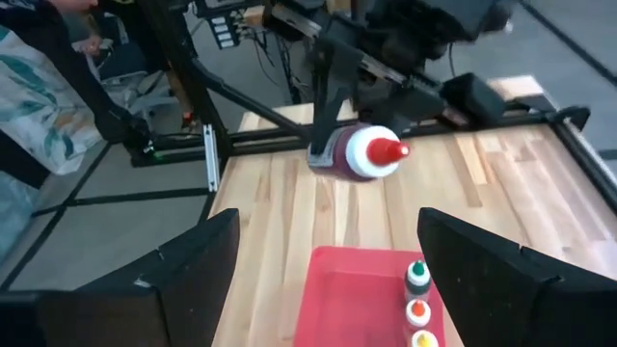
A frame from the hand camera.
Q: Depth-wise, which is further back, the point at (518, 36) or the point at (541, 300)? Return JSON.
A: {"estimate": "point at (518, 36)"}
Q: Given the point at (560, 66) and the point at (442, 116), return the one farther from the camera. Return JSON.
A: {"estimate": "point at (560, 66)"}
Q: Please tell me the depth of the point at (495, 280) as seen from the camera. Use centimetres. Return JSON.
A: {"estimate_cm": 7.2}
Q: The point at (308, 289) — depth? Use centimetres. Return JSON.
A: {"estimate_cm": 49.1}
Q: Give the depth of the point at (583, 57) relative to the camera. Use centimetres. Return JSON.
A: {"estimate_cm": 215.5}
